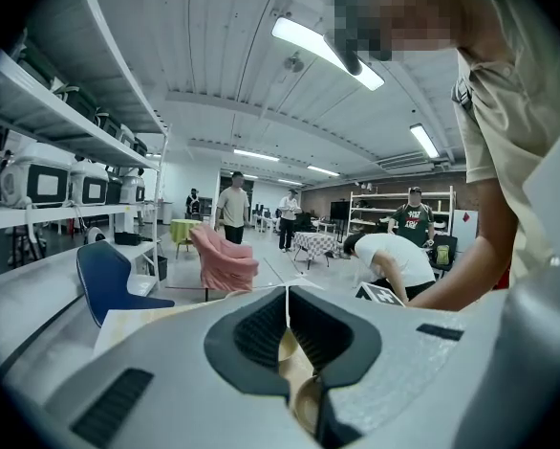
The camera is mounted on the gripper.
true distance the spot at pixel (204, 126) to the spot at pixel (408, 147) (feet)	16.1
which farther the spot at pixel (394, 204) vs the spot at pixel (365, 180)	spot at pixel (365, 180)
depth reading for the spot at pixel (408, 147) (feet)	8.0
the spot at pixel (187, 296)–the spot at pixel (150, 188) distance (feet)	15.0
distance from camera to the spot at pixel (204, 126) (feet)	9.2
